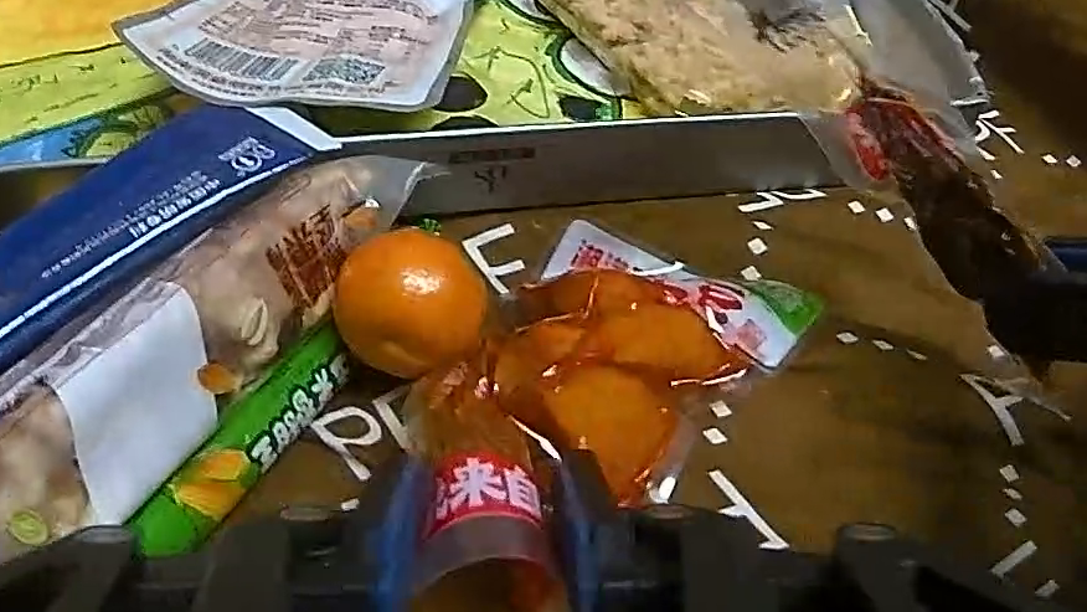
[request] On a slide of this picture viewed from its printed side, which way from the mandarin seen at (412, 302) is the long blue-and-white nut bar pack, right or left?
[reply] left
[request] Of the left or right border of the picture, which does the long blue-and-white nut bar pack sit nearer to?
[reply] left
[request] Suppose the image is rotated so its left edge becomes the top edge. Would the orange snack packet seen at (619, 350) be below or above the mandarin seen at (412, 302)?
[reply] below
